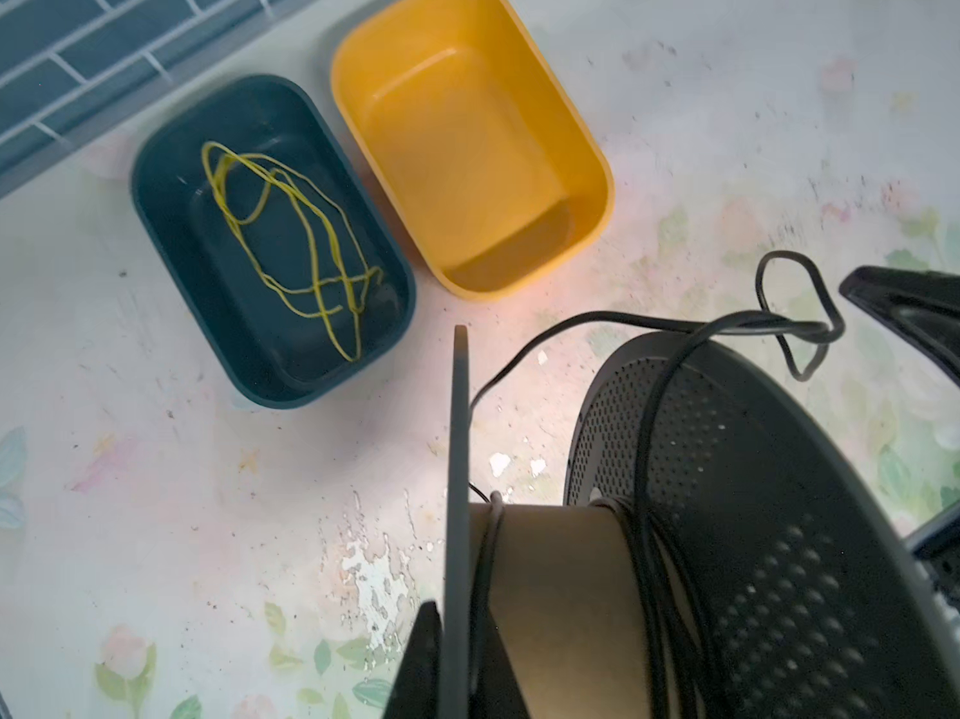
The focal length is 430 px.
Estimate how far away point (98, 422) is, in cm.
40.4
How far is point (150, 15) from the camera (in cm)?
39.9
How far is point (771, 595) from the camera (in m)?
0.086
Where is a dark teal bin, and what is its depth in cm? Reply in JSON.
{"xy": [280, 358], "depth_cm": 40.0}
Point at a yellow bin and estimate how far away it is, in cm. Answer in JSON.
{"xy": [481, 152], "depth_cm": 41.4}
